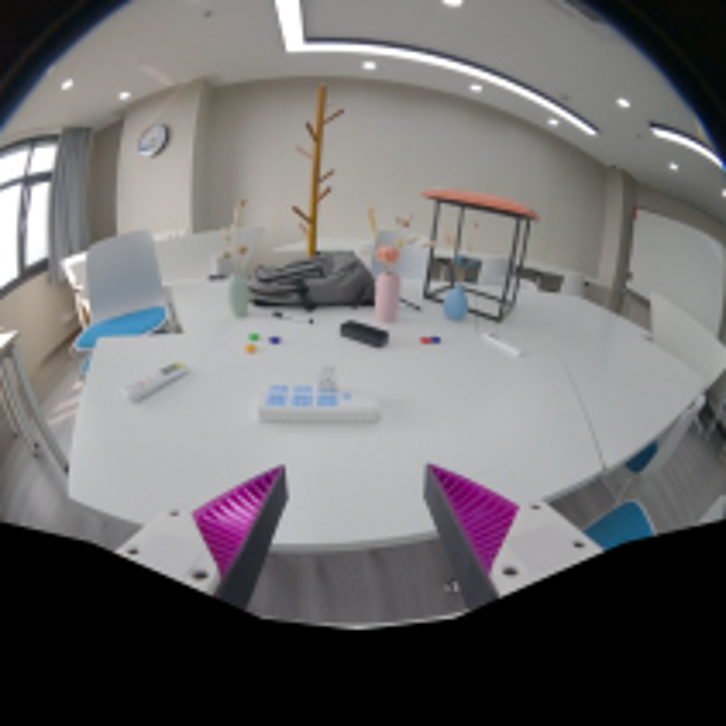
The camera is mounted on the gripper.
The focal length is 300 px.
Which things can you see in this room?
There are tables, chairs, a wooden coat stand, a grey bag, vases with stems, a small stand with an orange-red top, a power strip, a wall clock and some small colourful items.

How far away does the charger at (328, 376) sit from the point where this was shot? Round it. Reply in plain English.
Maybe 21 in.

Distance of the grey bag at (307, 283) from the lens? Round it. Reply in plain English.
It's about 39 in away.

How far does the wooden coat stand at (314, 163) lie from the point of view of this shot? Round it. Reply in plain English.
That's 50 in.

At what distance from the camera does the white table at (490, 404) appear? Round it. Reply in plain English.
Around 23 in.

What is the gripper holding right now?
Nothing, it's empty.

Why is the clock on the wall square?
It isn't; the clock is round.

